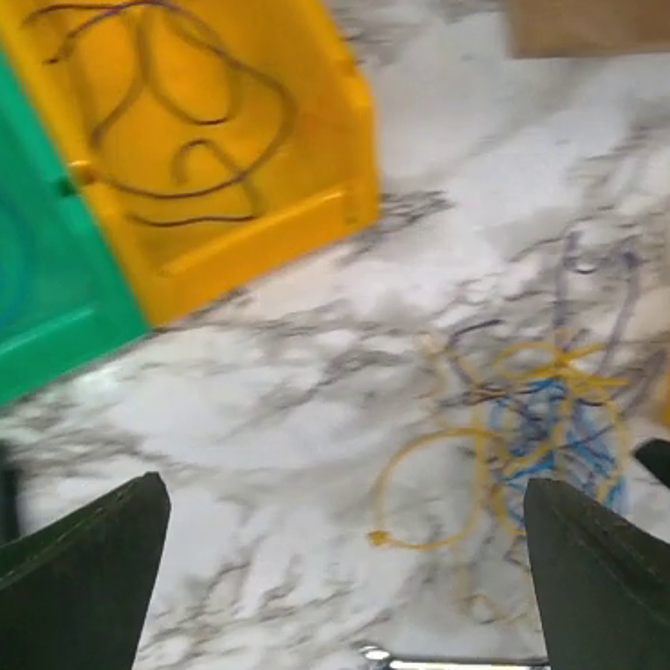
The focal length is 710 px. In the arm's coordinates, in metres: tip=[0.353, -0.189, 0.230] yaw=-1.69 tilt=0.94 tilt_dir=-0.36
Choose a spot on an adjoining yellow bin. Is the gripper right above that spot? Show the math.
Adjoining yellow bin: at (201, 96)
Spot straight below the gripper: (236, 454)
Offset right in the image ≈ -0.019 m
Offset up in the image ≈ 0.174 m
Image right, in the arm's axes = (cos(yaw), sin(yaw)) = (cos(-1.69), sin(-1.69)) = (-0.119, -0.993)
Image up, in the arm's axes = (-sin(yaw), cos(yaw)) = (0.993, -0.119)
Move = offset right × image right + offset up × image up = -0.019 × (-0.119, -0.993) + 0.174 × (0.993, -0.119) = (0.175, -0.002) m
New position = tip + move = (0.353, -0.189) + (0.175, -0.002) = (0.528, -0.191) m
Length of the move = √(0.175² + (-0.002)²) = 0.175 m
Lined up (within 0.02 m)? 0.175 ≥ 0.02, so no
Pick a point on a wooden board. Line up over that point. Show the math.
Wooden board: at (566, 9)
Spot straight below the gripper: (236, 454)
Offset right in the image ≈ 0.177 m
Offset up in the image ≈ 0.246 m
Image right, in the arm's axes = (cos(yaw), sin(yaw)) = (cos(-1.69), sin(-1.69)) = (-0.119, -0.993)
Image up, in the arm's axes = (-sin(yaw), cos(yaw)) = (0.993, -0.119)
Move = offset right × image right + offset up × image up = 0.177 × (-0.119, -0.993) + 0.246 × (0.993, -0.119) = (0.223, -0.205) m
New position = tip + move = (0.353, -0.189) + (0.223, -0.205) = (0.576, -0.394) m
Length of the move = √(0.223² + (-0.205)²) = 0.303 m
Lined up before moving (within 0.02 m)? 0.303 ≥ 0.02, so no
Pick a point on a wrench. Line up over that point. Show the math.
Wrench: at (385, 669)
Spot straight below the gripper: (236, 454)
Offset right in the image ≈ 0.078 m
Offset up in the image ≈ -0.116 m
Image right, in the arm's axes = (cos(yaw), sin(yaw)) = (cos(-1.69), sin(-1.69)) = (-0.119, -0.993)
Image up, in the arm's axes = (-sin(yaw), cos(yaw)) = (0.993, -0.119)
Move = offset right × image right + offset up × image up = 0.078 × (-0.119, -0.993) + (-0.116) × (0.993, -0.119) = (-0.124, -0.064) m
New position = tip + move = (0.353, -0.189) + (-0.124, -0.064) = (0.229, -0.253) m
Length of the move = √((-0.124)² + (-0.064)²) = 0.140 m
Lined up before moving (within 0.02 m)? 0.140 ≥ 0.02, so no
